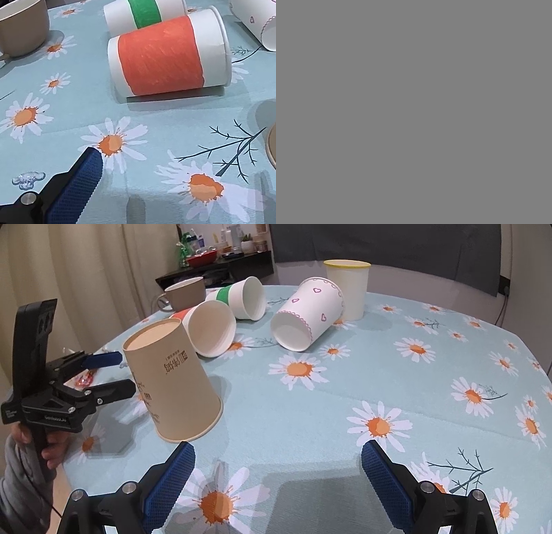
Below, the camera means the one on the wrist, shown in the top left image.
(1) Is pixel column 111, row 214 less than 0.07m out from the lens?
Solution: no
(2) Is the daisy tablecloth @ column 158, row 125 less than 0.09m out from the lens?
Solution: no
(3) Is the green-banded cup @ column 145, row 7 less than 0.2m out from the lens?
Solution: no
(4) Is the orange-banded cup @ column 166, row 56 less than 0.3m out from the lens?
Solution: yes
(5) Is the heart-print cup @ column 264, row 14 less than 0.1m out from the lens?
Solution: no
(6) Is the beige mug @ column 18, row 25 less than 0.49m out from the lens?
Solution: yes
